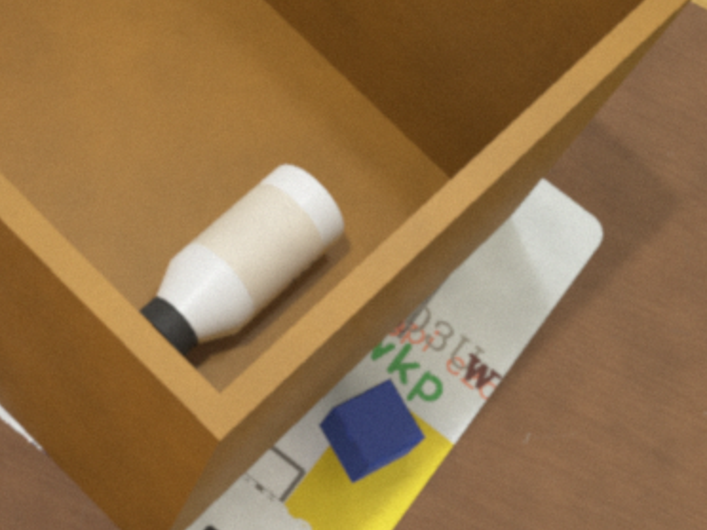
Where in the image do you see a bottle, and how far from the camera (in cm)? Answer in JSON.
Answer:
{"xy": [244, 259], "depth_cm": 64.3}

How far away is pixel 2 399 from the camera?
627mm

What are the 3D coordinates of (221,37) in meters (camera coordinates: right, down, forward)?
(-0.069, -0.119, 0.736)

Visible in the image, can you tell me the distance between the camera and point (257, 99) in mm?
727

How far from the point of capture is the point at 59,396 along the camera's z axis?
0.544 m

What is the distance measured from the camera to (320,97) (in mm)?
736

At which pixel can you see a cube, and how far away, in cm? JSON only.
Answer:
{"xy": [371, 430], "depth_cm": 64.4}

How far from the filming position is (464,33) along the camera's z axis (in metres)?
0.647

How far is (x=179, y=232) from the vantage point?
69.0 cm

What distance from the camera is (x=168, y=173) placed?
27.58 inches

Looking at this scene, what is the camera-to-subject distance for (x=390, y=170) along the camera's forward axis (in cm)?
73.0
